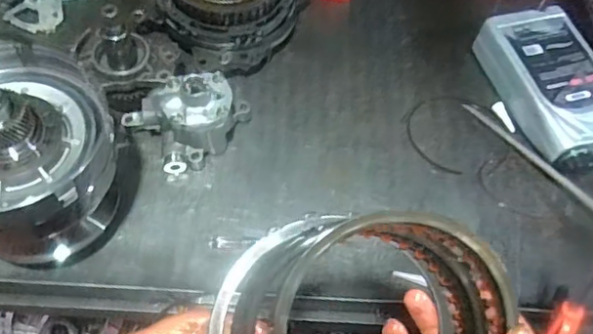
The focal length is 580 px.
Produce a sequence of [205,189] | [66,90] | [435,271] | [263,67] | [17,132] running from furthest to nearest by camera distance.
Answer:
[263,67] → [205,189] → [66,90] → [17,132] → [435,271]

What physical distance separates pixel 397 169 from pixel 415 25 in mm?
254

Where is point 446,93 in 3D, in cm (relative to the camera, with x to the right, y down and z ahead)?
(19.7, -9.6, 77.4)

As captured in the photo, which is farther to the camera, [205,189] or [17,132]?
[205,189]

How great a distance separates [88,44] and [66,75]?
12.8 centimetres

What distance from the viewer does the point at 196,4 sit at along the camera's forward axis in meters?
0.703

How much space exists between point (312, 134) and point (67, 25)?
35.6cm

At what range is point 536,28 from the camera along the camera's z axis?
2.524 feet

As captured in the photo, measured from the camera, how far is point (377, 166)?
697mm

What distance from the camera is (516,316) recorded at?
344 mm

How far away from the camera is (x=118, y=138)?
68.2 centimetres

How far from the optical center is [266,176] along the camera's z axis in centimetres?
68.1

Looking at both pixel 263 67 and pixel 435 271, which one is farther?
pixel 263 67

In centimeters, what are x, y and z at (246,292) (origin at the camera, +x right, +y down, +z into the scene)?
(-2.8, 7.1, 32.8)

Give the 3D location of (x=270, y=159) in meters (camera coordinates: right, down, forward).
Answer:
(-0.032, -0.008, 0.692)

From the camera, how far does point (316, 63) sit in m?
0.782

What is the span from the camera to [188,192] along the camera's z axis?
25.84 inches

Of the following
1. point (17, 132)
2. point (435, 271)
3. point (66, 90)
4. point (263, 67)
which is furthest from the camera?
point (263, 67)

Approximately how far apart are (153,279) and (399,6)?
52.9 centimetres

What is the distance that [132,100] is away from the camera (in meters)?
0.680

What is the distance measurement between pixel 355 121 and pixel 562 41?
29.2 cm

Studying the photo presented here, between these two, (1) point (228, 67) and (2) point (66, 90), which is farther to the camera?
(1) point (228, 67)

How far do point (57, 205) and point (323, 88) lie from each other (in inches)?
15.14
